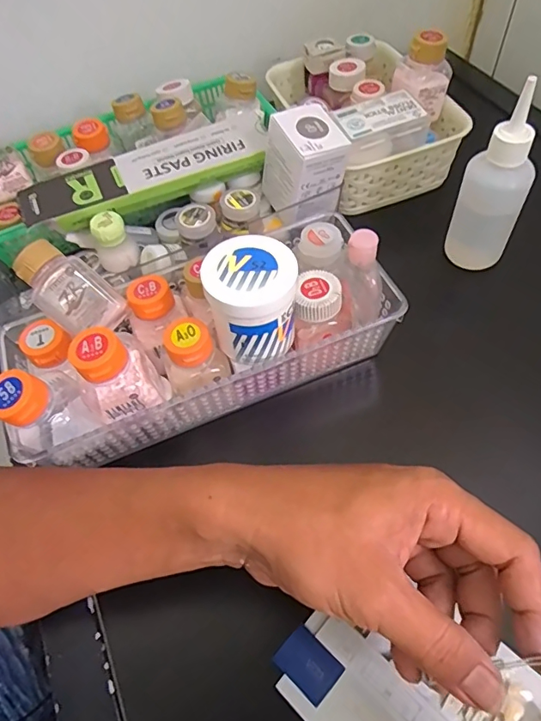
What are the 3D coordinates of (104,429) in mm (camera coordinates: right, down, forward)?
(-101, 42, 298)

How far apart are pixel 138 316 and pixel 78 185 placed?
0.13 m

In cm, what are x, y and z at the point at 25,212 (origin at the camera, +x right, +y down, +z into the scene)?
(-19.3, -11.6, 38.4)

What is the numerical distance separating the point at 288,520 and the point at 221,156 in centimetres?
30.4

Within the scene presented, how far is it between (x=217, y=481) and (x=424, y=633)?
11.0 centimetres

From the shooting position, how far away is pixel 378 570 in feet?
0.67

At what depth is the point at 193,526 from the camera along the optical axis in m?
0.23

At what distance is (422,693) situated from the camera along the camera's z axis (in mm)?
253

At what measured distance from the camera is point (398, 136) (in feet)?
1.38

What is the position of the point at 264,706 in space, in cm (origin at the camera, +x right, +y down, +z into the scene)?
(-0.6, 30.6, 43.1)

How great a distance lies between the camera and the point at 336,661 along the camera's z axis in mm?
262

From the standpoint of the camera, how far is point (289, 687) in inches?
10.12

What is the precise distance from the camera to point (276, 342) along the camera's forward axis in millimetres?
307

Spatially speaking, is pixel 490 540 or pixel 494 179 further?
pixel 494 179

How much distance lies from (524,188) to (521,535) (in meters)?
0.26

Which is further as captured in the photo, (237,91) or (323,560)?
(237,91)

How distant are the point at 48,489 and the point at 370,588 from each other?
171 millimetres

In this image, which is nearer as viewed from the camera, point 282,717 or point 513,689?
point 513,689

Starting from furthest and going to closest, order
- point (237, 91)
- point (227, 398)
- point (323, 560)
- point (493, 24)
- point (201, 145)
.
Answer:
point (493, 24)
point (237, 91)
point (201, 145)
point (227, 398)
point (323, 560)

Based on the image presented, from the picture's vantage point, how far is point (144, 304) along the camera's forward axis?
1.071 feet

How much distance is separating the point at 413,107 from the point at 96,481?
0.38 metres

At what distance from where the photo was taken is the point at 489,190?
356 millimetres

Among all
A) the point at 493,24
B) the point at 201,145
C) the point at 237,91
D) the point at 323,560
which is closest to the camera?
the point at 323,560
